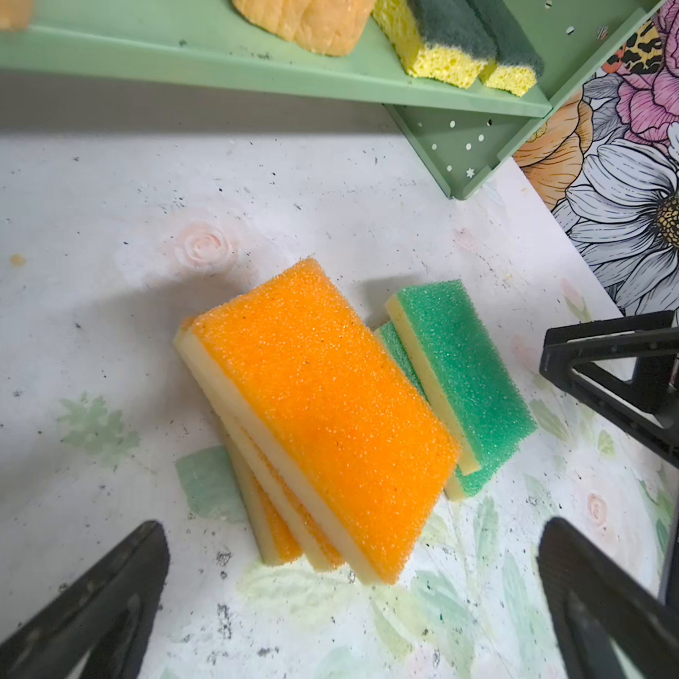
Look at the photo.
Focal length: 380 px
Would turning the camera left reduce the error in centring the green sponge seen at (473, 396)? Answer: No.
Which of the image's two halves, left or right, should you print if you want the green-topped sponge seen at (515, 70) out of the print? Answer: Left.
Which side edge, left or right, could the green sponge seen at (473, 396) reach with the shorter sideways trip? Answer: Right.
